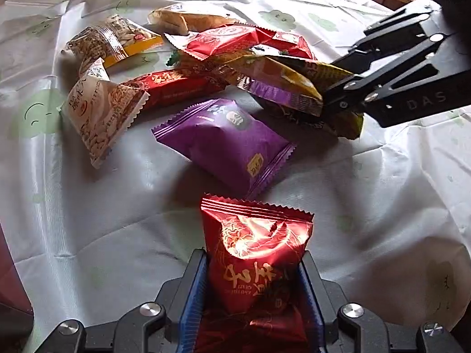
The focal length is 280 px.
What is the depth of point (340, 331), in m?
0.070
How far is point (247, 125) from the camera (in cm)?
14.2
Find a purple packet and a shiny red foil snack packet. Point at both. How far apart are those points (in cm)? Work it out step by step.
Purple packet: pixel (215, 134), depth ≈ 13.3 cm
Shiny red foil snack packet: pixel (255, 242), depth ≈ 10.8 cm
Difference in the image plane ≈ 5.1 cm
Depth difference = 13.3 - 10.8 = 2.5 cm
Total distance = sqrt(difference in the image plane^2 + depth difference^2) = sqrt(5.1^2 + 2.5^2) = 5.7 cm
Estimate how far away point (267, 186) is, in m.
0.156
